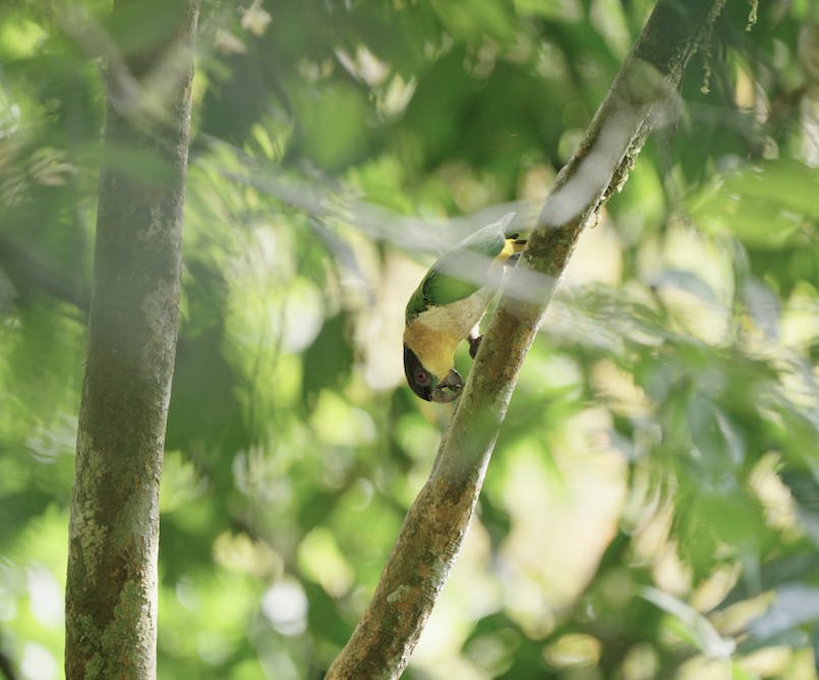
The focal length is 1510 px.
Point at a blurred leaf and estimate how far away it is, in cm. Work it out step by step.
Location: (691, 624)
Edge pixels: (644, 586), (729, 655)
Apparent size = √((729 - 644)² + (655 - 586)²) = 109 px
True size ≈ 8.5 cm
Depth = focal length × true size / apparent size = 1510 × 8.5 / 109 = 117.8 cm
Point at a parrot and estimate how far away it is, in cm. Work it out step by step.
Location: (455, 308)
Edge pixels: (414, 392), (510, 213)
Apparent size = √((510 - 414)² + (392 - 213)²) = 203 px
True size ≈ 17.4 cm
Depth = focal length × true size / apparent size = 1510 × 17.4 / 203 = 129.4 cm
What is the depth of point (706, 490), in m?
0.68
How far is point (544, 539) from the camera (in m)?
1.91
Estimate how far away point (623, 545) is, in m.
1.69
